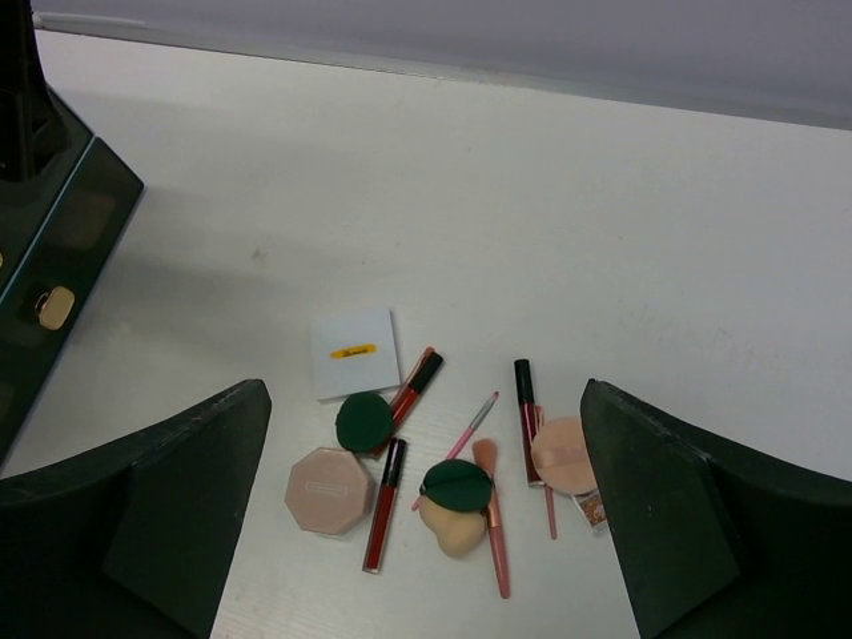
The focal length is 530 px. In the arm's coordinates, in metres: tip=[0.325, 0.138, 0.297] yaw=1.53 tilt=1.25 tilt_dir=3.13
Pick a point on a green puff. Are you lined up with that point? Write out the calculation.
Green puff: pixel (457, 485)
Spot straight below the gripper: (459, 482)
Offset right in the picture ≈ -0.002 m
Offset up in the picture ≈ -0.002 m
Picture right, in the arm's axes = (cos(yaw), sin(yaw)) = (cos(1.53), sin(1.53)) = (0.041, 0.999)
Picture up, in the arm's axes = (-sin(yaw), cos(yaw)) = (-0.999, 0.041)
Move = offset right × picture right + offset up × picture up = -0.002 × (0.041, 0.999) + (-0.002) × (-0.999, 0.041) = (0.002, -0.002) m
Goal = tip + move = (0.325, 0.138) + (0.002, -0.002) = (0.327, 0.136) m
Length of the move = √(0.002² + (-0.002)²) = 0.003 m
Lined up (within 0.02 m)? 0.003 < 0.02, so yes
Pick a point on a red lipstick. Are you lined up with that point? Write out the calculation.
Red lipstick: pixel (397, 446)
Spot straight below the gripper: (459, 482)
Offset right in the picture ≈ -0.050 m
Offset up in the picture ≈ 0.030 m
Picture right, in the arm's axes = (cos(yaw), sin(yaw)) = (cos(1.53), sin(1.53)) = (0.041, 0.999)
Picture up, in the arm's axes = (-sin(yaw), cos(yaw)) = (-0.999, 0.041)
Move = offset right × picture right + offset up × picture up = -0.050 × (0.041, 0.999) + 0.030 × (-0.999, 0.041) = (-0.032, -0.049) m
Goal = tip + move = (0.325, 0.138) + (-0.032, -0.049) = (0.293, 0.089) m
Length of the move = √((-0.032)² + (-0.049)²) = 0.059 m
Lined up (within 0.02 m)? 0.059 ≥ 0.02, so no
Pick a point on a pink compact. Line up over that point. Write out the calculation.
Pink compact: pixel (329, 486)
Spot straight below the gripper: (459, 482)
Offset right in the picture ≈ -0.100 m
Offset up in the picture ≈ -0.003 m
Picture right, in the arm's axes = (cos(yaw), sin(yaw)) = (cos(1.53), sin(1.53)) = (0.041, 0.999)
Picture up, in the arm's axes = (-sin(yaw), cos(yaw)) = (-0.999, 0.041)
Move = offset right × picture right + offset up × picture up = -0.100 × (0.041, 0.999) + (-0.003) × (-0.999, 0.041) = (-0.001, -0.100) m
Goal = tip + move = (0.325, 0.138) + (-0.001, -0.100) = (0.324, 0.038) m
Length of the move = √((-0.001)² + (-0.100)²) = 0.100 m
Lined up already (within 0.02 m)? 0.100 ≥ 0.02, so no
